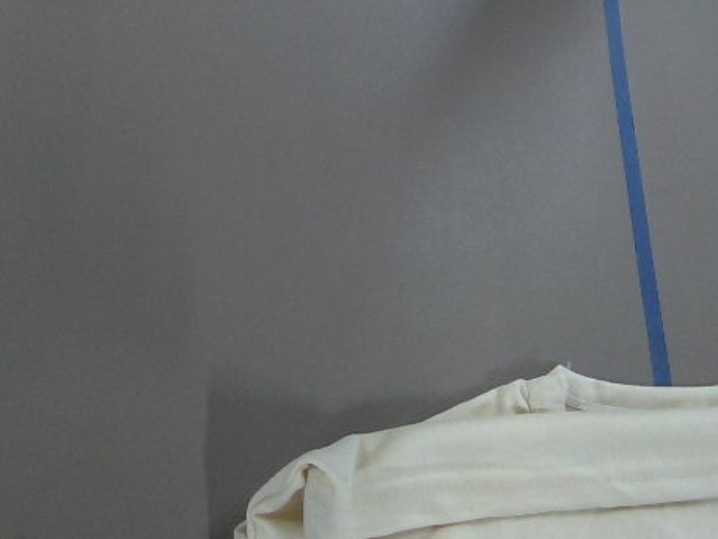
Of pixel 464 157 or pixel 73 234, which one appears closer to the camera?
pixel 73 234

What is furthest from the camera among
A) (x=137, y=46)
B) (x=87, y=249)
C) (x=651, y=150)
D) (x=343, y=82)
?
(x=651, y=150)

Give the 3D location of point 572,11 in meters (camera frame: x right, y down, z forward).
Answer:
(0.120, -0.145, 0.404)

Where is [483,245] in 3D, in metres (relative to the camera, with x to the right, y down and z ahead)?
(0.060, -0.011, 0.349)

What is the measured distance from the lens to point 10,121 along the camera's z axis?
1.005 ft

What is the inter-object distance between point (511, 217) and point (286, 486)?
0.166m

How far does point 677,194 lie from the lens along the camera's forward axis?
38.9cm

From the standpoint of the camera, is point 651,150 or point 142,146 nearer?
point 142,146

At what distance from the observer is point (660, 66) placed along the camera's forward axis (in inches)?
16.17

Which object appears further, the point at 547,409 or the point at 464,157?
the point at 464,157

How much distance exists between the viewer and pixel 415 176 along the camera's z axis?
0.349 m

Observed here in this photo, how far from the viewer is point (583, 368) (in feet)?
1.135

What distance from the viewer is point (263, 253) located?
1.048 ft

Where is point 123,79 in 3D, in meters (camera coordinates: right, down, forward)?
(-0.104, -0.084, 0.324)

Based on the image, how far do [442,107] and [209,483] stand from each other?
8.11 inches

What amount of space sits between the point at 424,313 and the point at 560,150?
0.392 ft

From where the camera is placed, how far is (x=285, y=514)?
0.290m

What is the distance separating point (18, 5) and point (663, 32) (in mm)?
343

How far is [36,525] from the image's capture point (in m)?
0.271

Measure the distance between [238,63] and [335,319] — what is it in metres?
0.129

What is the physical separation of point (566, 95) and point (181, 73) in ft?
0.656

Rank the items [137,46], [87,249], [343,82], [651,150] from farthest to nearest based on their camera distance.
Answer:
1. [651,150]
2. [343,82]
3. [137,46]
4. [87,249]

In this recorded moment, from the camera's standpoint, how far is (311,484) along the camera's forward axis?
29.3 cm
